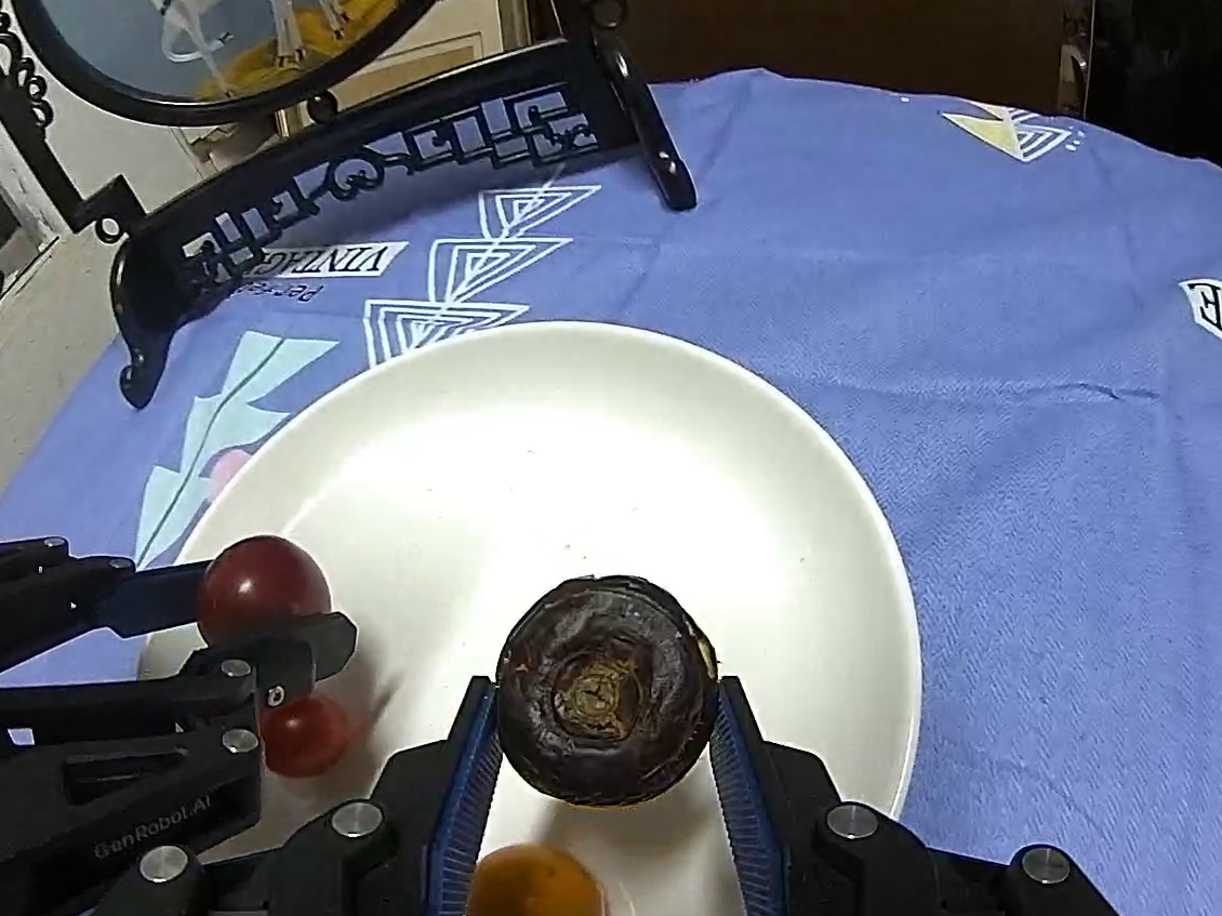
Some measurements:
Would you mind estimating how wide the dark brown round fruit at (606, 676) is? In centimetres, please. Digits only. 3.7
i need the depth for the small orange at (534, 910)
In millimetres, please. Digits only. 132
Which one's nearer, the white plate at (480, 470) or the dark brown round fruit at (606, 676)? dark brown round fruit
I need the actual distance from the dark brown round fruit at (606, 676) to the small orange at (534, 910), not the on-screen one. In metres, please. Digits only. 0.068
